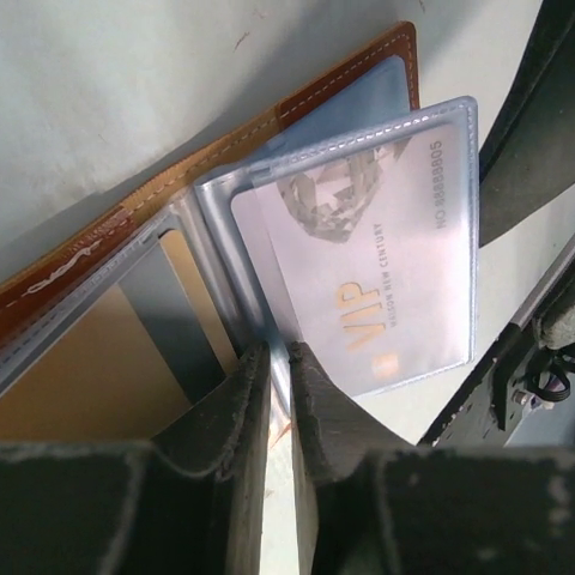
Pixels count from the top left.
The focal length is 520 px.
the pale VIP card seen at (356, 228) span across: 0.054 m
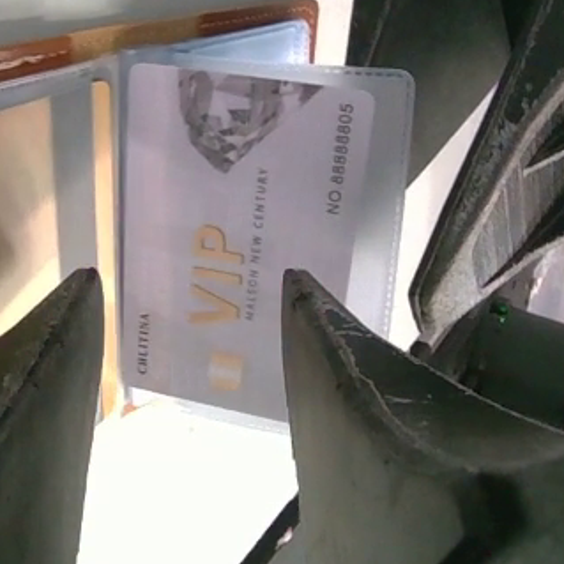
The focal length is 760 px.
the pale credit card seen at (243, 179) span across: 0.053 m
